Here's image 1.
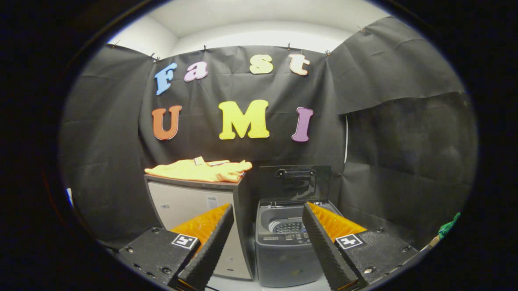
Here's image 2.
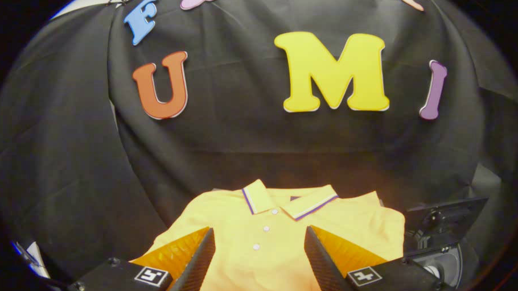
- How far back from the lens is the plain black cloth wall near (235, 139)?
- Around 28.2 inches.
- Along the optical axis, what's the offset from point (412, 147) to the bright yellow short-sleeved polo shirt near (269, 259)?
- Approximately -14.8 inches.
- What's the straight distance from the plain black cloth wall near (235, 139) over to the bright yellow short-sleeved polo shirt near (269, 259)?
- They're about 22.3 inches apart.
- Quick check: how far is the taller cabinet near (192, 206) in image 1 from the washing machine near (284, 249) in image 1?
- Straight line: 14.6 inches.
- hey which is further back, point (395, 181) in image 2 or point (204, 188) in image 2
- Point (204, 188) in image 2.
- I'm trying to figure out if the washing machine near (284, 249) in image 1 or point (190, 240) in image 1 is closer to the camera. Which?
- Pretty sure it's point (190, 240) in image 1.
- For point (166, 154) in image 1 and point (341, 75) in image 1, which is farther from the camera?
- Point (166, 154) in image 1 is the more distant one.
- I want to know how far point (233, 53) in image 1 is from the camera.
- Approximately 38.5 inches.
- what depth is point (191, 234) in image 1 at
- 3.1 inches from the camera.
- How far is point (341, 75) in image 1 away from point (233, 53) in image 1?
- Roughly 36.7 inches in a straight line.
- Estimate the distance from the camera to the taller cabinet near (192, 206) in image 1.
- The camera is 16.0 inches from the taller cabinet near (192, 206) in image 1.
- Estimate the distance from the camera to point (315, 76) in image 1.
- The depth is 38.9 inches.
